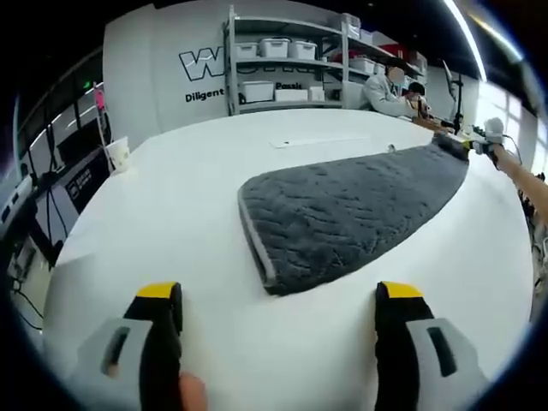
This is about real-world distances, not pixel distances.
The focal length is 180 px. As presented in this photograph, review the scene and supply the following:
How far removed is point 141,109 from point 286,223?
8.134 ft

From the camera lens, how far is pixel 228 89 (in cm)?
199.7

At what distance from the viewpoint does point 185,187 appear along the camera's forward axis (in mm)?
244

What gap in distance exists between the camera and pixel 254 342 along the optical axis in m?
0.09

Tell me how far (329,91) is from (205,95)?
188.4cm

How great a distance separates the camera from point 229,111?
2169 mm

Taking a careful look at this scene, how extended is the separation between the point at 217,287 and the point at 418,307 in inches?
5.27

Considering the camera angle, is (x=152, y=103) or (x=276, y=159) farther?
(x=152, y=103)

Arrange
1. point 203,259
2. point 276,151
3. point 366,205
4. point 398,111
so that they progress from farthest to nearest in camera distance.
point 398,111 > point 276,151 > point 366,205 > point 203,259

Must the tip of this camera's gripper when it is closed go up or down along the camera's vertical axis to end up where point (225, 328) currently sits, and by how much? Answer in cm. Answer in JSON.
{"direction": "down", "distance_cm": 3.0}

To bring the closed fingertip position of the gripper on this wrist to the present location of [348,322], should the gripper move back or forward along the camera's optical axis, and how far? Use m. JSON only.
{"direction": "back", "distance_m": 0.029}

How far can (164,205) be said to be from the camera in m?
0.21

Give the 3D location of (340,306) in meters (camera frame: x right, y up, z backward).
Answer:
(0.043, -0.069, -0.106)

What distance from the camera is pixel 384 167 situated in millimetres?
254

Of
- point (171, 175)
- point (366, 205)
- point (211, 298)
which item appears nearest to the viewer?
point (211, 298)

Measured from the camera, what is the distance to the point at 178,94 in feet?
5.67

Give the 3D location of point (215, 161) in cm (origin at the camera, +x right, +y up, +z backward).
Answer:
(-11.6, 8.3, -31.5)

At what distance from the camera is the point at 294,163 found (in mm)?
291

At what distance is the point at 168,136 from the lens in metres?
0.59

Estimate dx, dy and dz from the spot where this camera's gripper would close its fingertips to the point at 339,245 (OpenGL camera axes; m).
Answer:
(0.050, 0.020, -0.009)

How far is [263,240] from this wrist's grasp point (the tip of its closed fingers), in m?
0.03

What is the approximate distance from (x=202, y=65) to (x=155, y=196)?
243.2 cm

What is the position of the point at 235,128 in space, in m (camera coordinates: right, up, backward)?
(-0.141, 0.256, -0.545)

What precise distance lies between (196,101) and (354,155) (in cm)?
236.4

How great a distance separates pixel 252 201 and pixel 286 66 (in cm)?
278.1

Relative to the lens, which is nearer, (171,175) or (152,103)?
(171,175)

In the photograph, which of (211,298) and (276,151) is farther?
(276,151)
